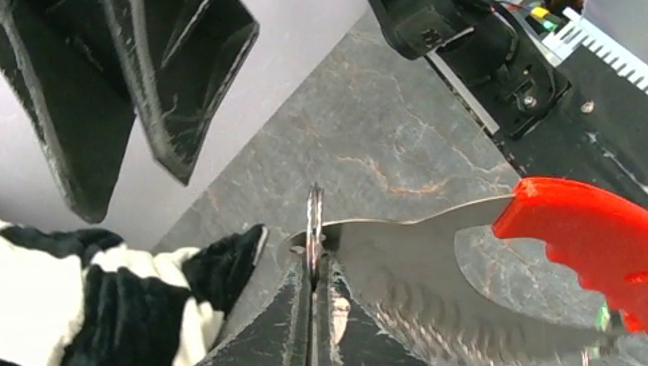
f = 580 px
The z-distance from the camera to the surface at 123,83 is 23.9 cm.
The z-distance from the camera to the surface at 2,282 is 64.7 cm.
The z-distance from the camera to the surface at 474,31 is 51.5 cm.
